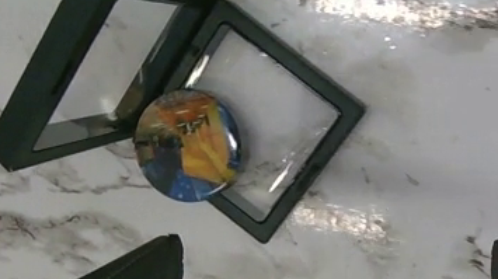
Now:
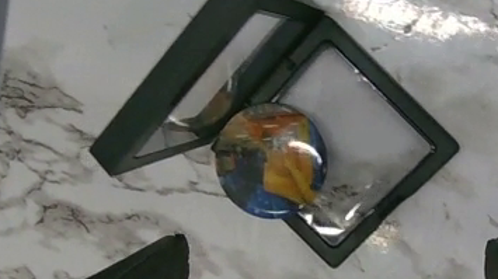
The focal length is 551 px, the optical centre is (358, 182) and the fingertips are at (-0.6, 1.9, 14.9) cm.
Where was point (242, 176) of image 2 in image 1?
[161, 163]
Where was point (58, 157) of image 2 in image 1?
out of view
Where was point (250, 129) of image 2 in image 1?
[164, 117]
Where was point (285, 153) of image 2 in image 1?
[199, 136]
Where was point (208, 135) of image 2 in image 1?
[126, 128]
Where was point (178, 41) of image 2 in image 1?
[48, 32]
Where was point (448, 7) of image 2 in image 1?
out of view
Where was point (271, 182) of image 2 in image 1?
[190, 166]
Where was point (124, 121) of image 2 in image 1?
[12, 116]
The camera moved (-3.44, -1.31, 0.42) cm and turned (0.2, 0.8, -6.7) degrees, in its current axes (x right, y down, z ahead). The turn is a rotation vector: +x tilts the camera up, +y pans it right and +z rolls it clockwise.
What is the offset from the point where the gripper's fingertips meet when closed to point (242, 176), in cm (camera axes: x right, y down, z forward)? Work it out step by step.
Same point in image 1: (161, 163)
Lens distortion: small
Without the rotation = (161, 163) rotated by (-0.2, -0.8, 6.7) degrees = (156, 141)
Shift in x = 156 − 242 = -86 px
Pixels from centre = 156 − 358 = -202 px
Depth = (focal length × move right − pixels from centre × move ahead) ÷ shift = (551 × (-3.44) − (-202) × 0.42) ÷ (-86) = (-1895.44 − (-84.84)) ÷ (-86) = -1810.6 ÷ (-86) = 21.1 cm
Right of the camera = (x − centre x) × depth ÷ focal length = (242 − 358) × 21.1 ÷ 551 = -4.4 cm
Down from the camera = (y − centre y) × depth ÷ focal length = (176 − 182) × 21.1 ÷ 551 = -0.2 cm
Offset = (right, down, depth) − fingertips = (-4.4, -0.2, 21.1) − (-0.6, 1.9, 14.9) = (-3.8, -2.1, 6.2) cm
Between the fingers? no
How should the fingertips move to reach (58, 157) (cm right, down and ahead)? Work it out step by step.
Same point in image 1: out of view, so can't triangulate
Depth by eye ≈ 24.1 cm
Right of the camera ≈ -13.3 cm
Down from the camera ≈ -1.1 cm
Offset = (right, down, depth) − fingertips = (-13.3, -1.1, 24.1) − (-0.6, 1.9, 14.9) = (-12.7, -3.0, 9.2) cm
Between the fingers? no
